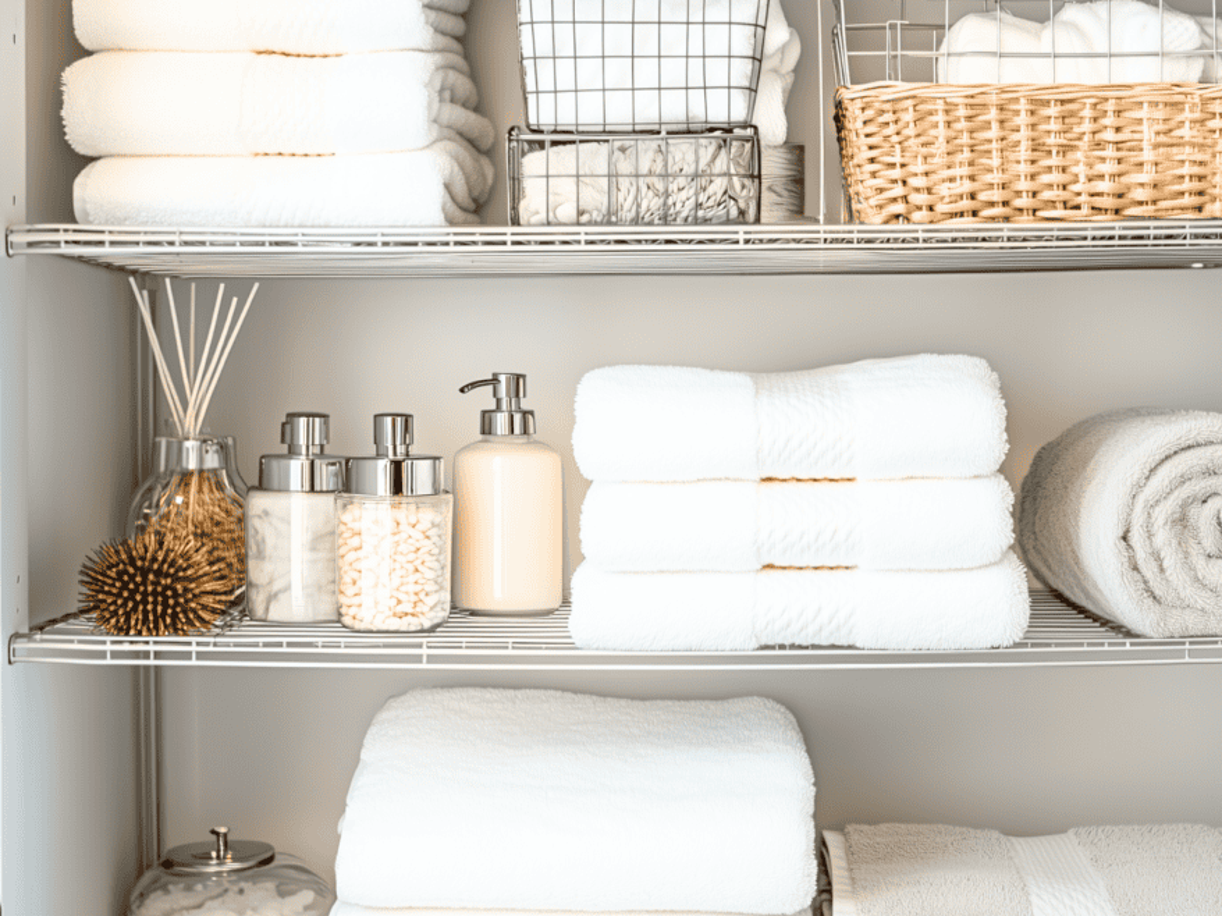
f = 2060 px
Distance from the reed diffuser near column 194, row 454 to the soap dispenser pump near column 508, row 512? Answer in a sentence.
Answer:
A straight line from the soap dispenser pump near column 508, row 512 to the reed diffuser near column 194, row 454 would be 0.24 meters long.
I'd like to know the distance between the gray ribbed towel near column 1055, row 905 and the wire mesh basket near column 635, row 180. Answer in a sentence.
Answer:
The gray ribbed towel near column 1055, row 905 and the wire mesh basket near column 635, row 180 sit about 0.60 meters from each other.
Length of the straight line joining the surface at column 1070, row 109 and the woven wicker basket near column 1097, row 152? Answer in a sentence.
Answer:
The distance from the surface at column 1070, row 109 to the woven wicker basket near column 1097, row 152 is 0.03 meters.
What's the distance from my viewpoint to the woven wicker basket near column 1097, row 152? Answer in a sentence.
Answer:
Seen from the camera, the woven wicker basket near column 1097, row 152 lies at a depth of 1.42 meters.
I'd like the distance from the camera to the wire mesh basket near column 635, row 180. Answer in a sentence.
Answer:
In camera coordinates, the wire mesh basket near column 635, row 180 has a depth of 1.47 meters.
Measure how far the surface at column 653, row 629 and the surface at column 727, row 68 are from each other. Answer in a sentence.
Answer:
The Euclidean distance from the surface at column 653, row 629 to the surface at column 727, row 68 measures 0.40 meters.
